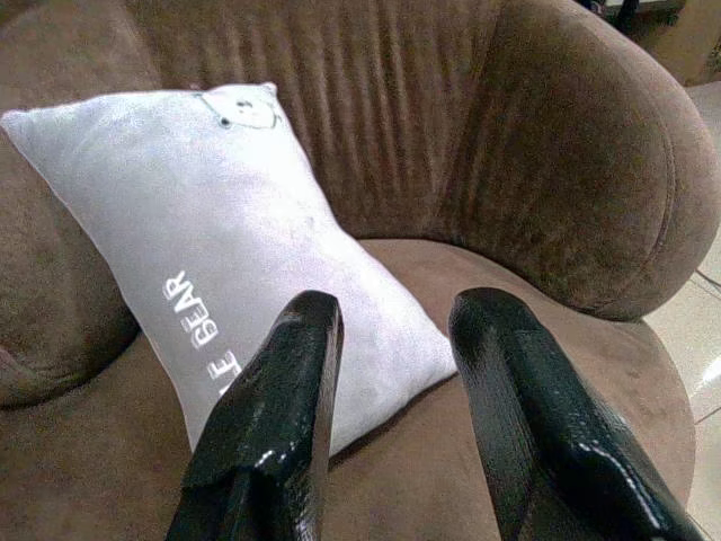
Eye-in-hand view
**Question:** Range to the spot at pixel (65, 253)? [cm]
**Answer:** Somewhere near 44.6 cm.

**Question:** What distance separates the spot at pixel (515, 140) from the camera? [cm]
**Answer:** It's roughly 59.1 cm from the lens.

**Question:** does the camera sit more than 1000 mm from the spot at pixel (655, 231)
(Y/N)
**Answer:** N

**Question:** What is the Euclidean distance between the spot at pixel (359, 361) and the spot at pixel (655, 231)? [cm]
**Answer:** roughly 37.7 cm

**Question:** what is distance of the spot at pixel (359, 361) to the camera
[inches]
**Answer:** Around 14.6 in.

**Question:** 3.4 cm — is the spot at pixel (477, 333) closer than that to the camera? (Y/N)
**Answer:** N

